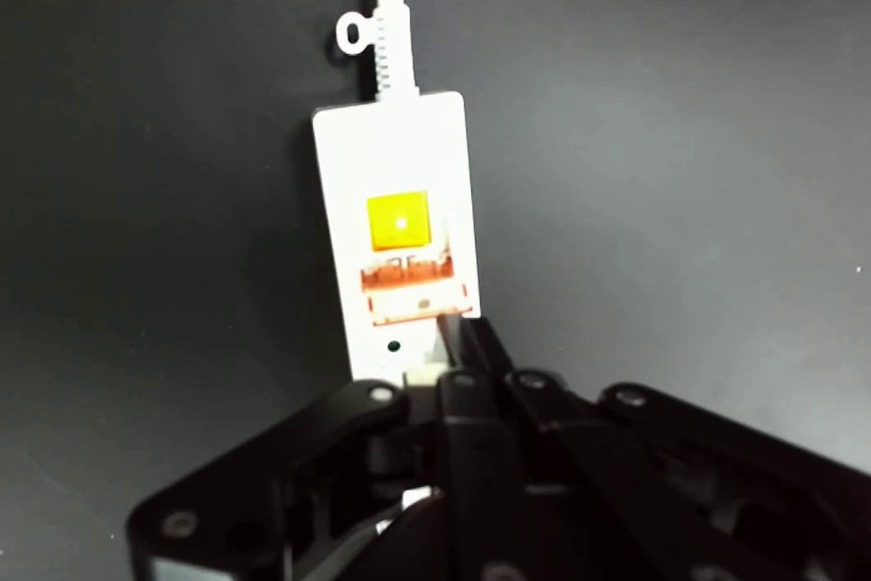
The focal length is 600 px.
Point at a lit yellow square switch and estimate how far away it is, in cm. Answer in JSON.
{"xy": [399, 221], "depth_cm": 21.0}
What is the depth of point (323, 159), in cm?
20.2
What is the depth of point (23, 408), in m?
0.253
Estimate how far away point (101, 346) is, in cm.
24.6
